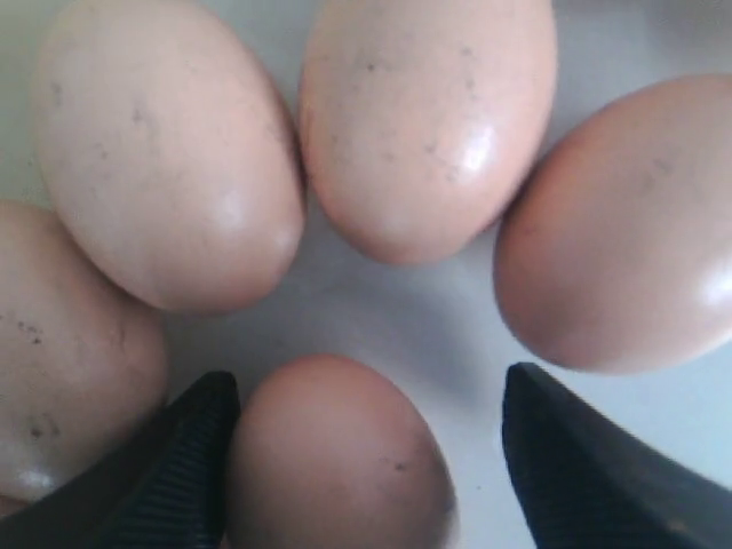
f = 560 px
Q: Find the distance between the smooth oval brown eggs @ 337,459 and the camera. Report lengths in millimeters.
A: 86
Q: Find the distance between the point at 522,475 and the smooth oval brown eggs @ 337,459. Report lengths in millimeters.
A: 43
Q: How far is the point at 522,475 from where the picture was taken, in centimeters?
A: 10.9
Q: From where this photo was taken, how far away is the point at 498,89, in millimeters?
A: 82
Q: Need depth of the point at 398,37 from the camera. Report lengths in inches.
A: 3.2
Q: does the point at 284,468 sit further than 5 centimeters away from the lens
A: Yes
